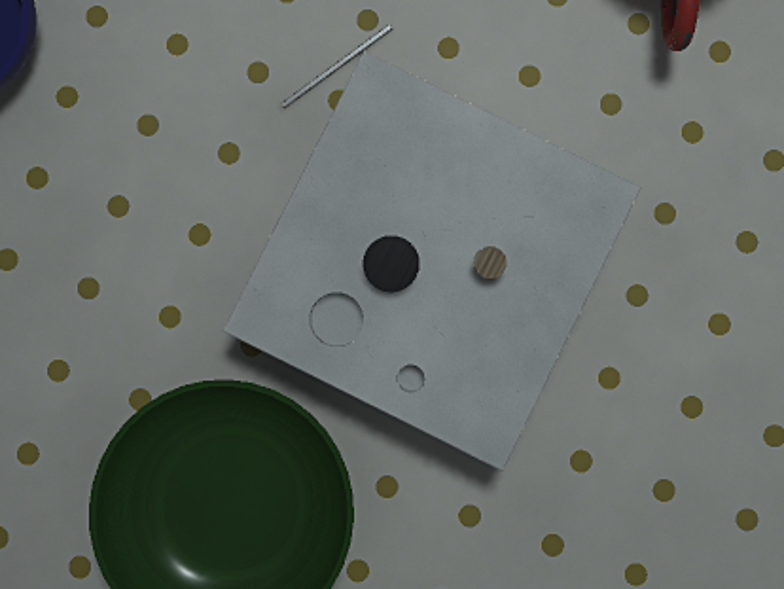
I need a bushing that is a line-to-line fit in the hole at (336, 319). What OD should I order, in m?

0.025 metres.

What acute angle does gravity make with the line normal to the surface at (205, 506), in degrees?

0°.

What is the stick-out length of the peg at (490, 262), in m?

0.012 metres.

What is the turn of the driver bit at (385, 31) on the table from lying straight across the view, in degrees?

37°.

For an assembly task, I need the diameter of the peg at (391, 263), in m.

0.025 metres.

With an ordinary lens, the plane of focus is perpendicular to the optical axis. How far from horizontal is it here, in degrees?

4°.

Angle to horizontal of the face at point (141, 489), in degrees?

33°.

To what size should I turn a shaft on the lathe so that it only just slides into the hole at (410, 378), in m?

0.013 metres.

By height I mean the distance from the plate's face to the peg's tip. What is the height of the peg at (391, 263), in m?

0.006 metres.

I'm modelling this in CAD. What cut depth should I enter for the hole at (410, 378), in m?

0.008 metres.

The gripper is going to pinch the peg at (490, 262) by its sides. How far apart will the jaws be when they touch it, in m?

0.014 metres.

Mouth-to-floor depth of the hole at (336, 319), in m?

0.006 metres.

